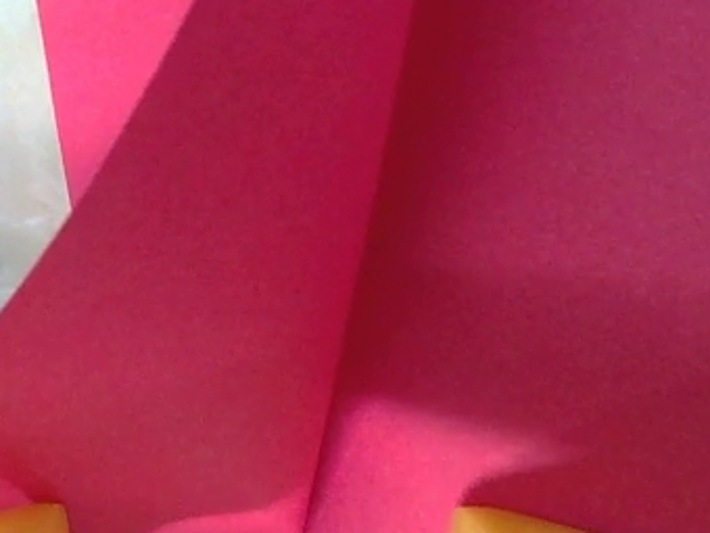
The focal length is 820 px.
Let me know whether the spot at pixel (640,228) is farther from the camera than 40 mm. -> Yep.
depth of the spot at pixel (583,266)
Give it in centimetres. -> Around 7.7 cm.
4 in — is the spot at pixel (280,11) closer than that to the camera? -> Yep.
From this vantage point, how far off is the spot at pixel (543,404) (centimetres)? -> Around 8.3 cm.
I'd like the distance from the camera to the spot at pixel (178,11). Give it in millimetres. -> Around 94 mm.
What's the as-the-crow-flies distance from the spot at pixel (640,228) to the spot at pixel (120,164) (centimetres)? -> Around 4.4 cm.
